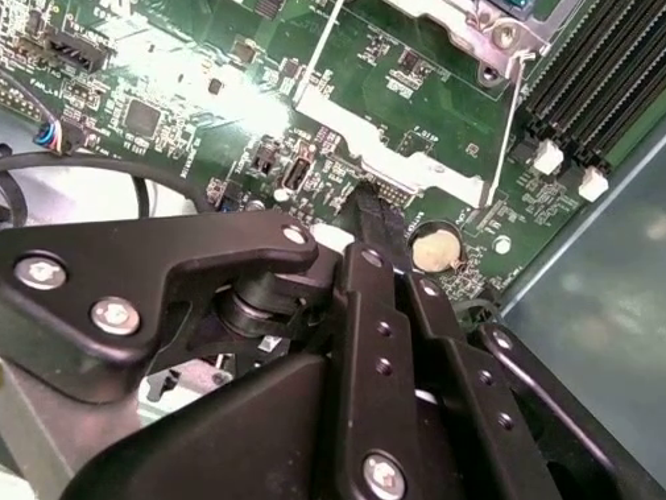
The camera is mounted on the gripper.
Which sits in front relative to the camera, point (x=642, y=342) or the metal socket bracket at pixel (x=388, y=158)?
Point (x=642, y=342)
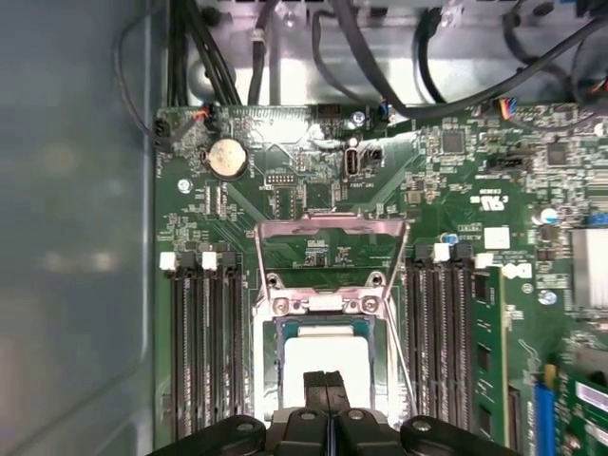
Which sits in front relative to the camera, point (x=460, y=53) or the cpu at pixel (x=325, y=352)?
The cpu at pixel (x=325, y=352)
